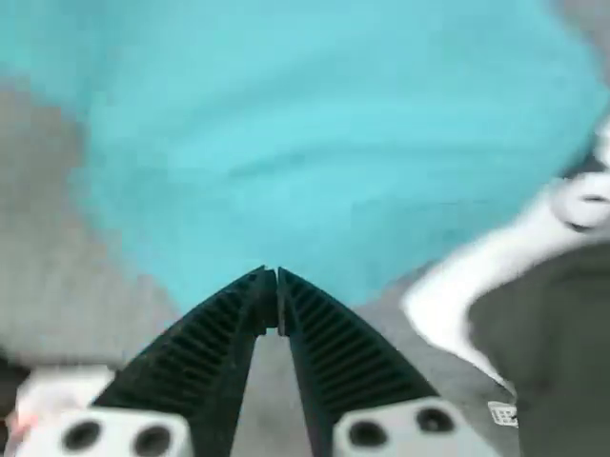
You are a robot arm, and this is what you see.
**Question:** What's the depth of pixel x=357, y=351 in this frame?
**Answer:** 10 cm

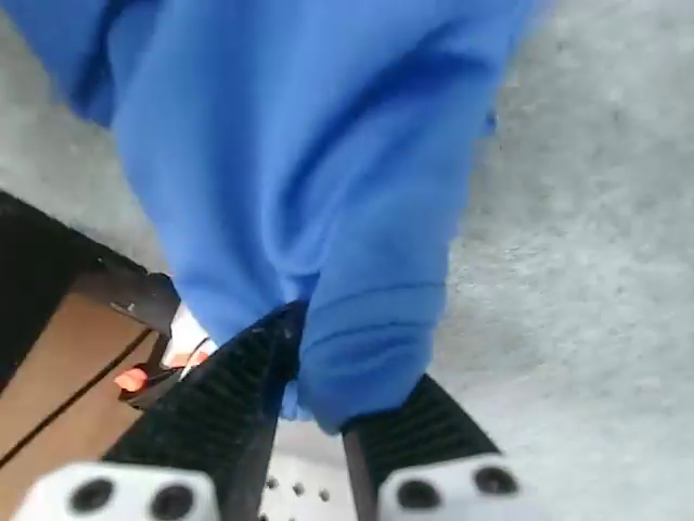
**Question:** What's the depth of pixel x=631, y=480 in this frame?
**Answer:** 31 cm

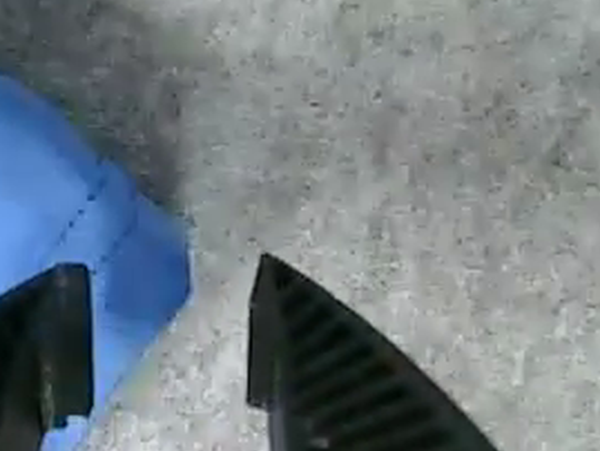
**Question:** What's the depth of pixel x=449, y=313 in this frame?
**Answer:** 17 cm

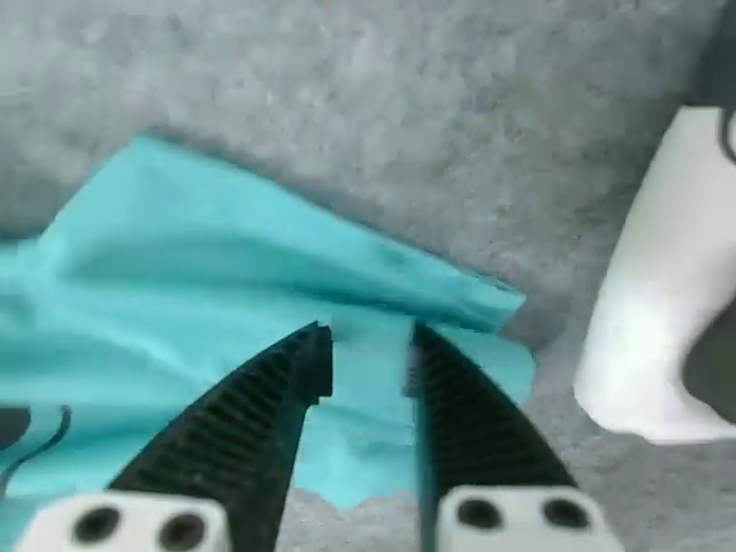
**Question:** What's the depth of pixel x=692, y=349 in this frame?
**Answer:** 13 cm

